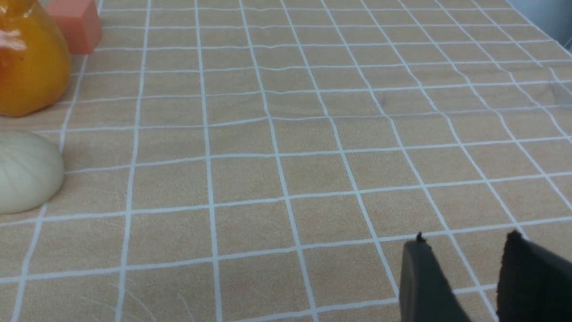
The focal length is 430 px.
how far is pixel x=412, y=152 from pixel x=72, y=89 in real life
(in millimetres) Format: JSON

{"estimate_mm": 270}

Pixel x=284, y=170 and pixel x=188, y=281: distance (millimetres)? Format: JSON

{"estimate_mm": 102}

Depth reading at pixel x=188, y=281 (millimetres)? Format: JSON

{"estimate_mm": 234}

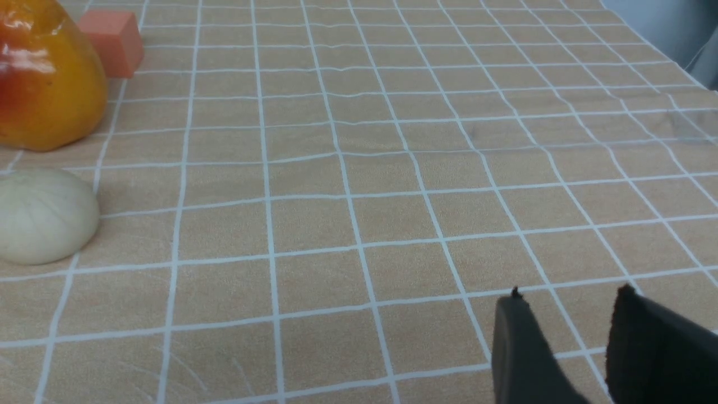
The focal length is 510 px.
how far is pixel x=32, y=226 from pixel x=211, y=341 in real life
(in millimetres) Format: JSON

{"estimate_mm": 100}

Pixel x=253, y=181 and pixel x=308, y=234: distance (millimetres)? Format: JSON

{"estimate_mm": 56}

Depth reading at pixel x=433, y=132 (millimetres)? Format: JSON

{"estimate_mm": 367}

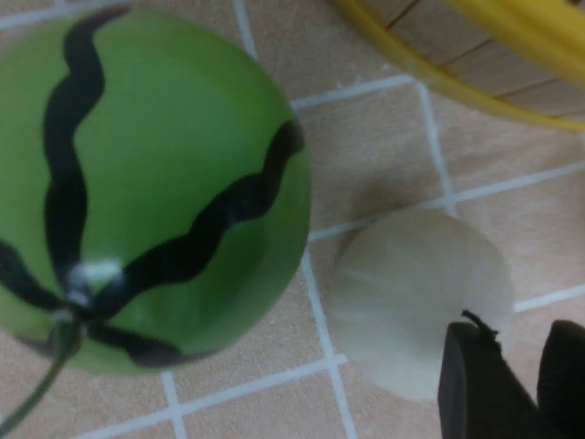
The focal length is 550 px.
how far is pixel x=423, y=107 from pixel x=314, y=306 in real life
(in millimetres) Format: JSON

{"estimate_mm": 68}

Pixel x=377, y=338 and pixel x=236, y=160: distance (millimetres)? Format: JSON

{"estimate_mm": 87}

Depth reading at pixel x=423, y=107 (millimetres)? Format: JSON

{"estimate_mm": 166}

